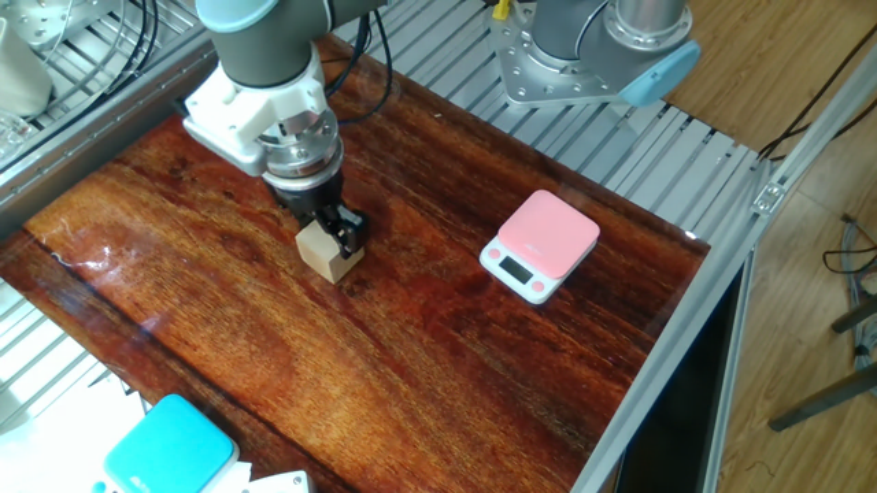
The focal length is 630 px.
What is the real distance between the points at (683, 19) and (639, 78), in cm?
9.2
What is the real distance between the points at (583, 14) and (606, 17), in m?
0.06
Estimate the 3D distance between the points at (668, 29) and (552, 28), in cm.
19.7
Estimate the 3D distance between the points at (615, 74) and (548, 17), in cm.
14.4
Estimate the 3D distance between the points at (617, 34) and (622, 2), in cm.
4.8
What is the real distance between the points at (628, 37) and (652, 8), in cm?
5.9
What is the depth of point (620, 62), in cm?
86.4
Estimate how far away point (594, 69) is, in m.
0.92
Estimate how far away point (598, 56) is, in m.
0.90
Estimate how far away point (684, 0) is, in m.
0.77
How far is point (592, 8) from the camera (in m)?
0.90
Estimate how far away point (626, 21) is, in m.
0.81
